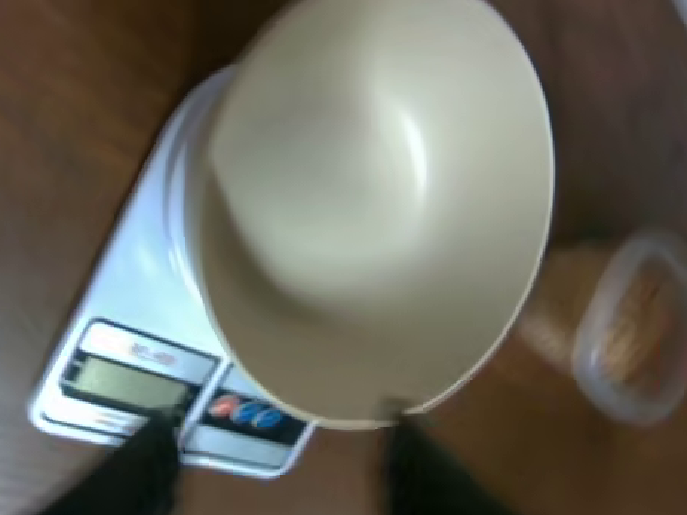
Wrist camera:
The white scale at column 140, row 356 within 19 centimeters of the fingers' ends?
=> Yes
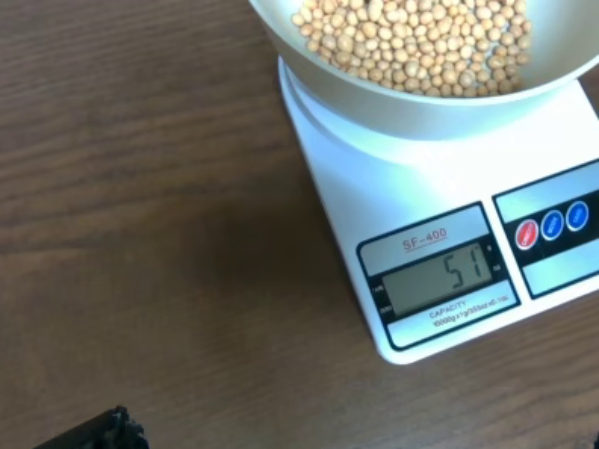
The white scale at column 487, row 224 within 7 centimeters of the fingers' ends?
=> No
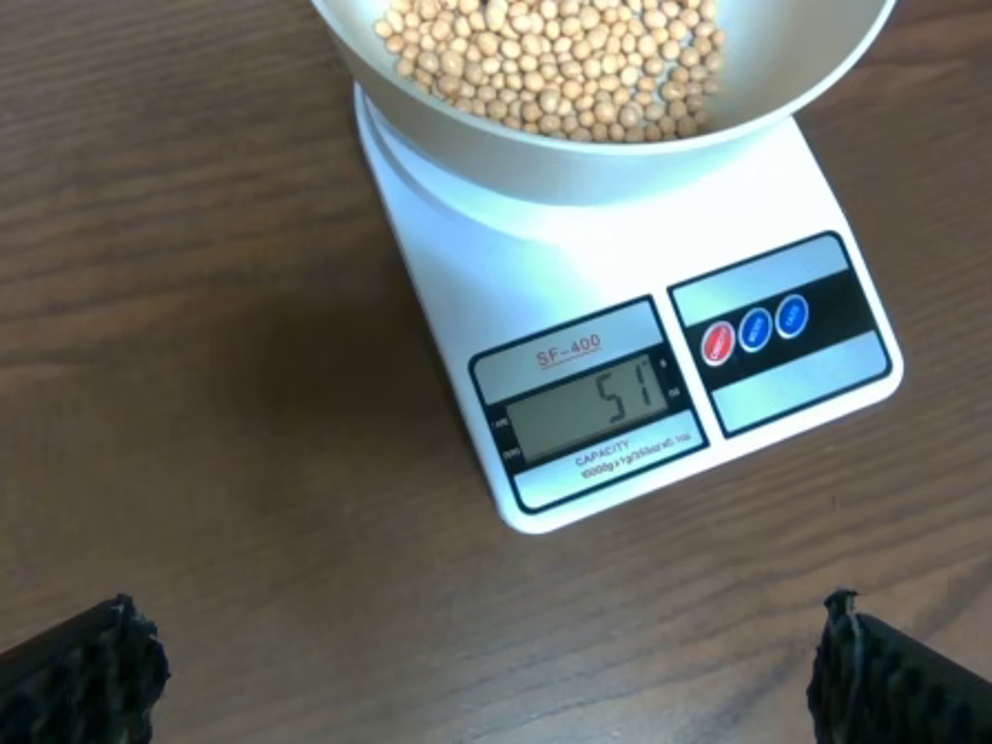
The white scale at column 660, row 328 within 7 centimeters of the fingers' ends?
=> No
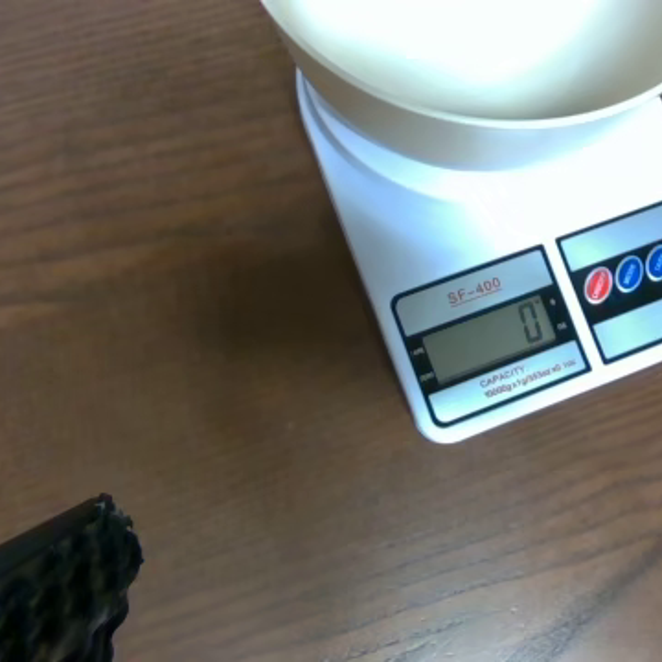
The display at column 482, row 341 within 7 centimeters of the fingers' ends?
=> No
